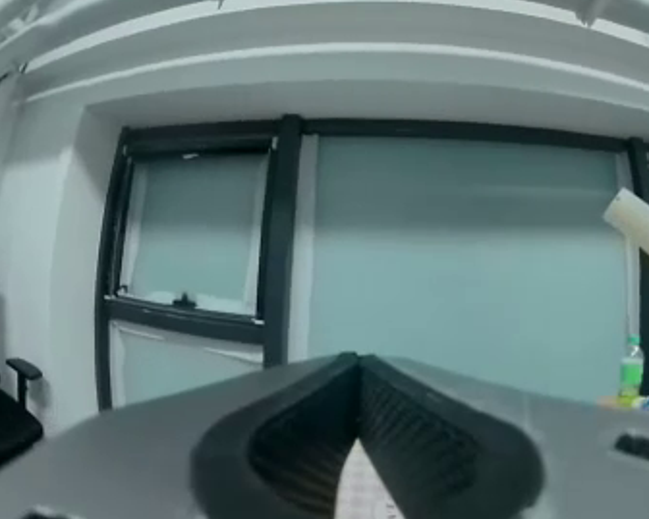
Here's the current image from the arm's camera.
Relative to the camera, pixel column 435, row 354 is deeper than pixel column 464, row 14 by 0.436 m.
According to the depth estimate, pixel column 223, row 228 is 1.287 m from the camera.
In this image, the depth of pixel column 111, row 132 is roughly 1.229 m.
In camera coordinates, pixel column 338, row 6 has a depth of 0.741 m.
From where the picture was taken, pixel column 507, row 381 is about 1.067 m away.
